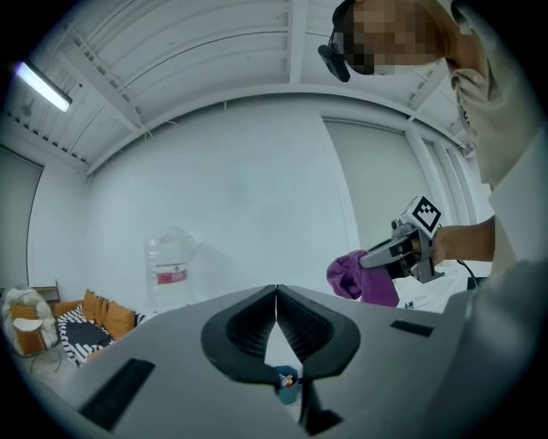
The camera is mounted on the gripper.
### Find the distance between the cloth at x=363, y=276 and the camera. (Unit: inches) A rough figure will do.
Roughly 8 inches.

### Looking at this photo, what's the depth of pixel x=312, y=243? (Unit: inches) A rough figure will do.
Roughly 33 inches.

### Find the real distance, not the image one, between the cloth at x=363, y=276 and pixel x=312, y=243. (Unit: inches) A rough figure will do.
Roughly 26 inches.

